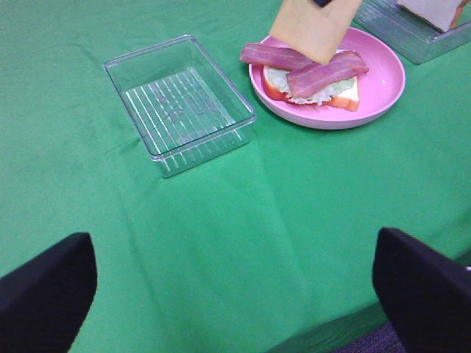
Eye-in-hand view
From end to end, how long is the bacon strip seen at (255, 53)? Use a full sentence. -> The longest visible dimension of the bacon strip seen at (255, 53) is 3.8 inches.
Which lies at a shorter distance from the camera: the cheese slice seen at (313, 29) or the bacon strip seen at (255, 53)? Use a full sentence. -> Of the cheese slice seen at (313, 29) and the bacon strip seen at (255, 53), the camera is closer to the cheese slice.
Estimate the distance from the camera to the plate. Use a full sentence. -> Seen from the camera, the plate lies at a depth of 20.0 inches.
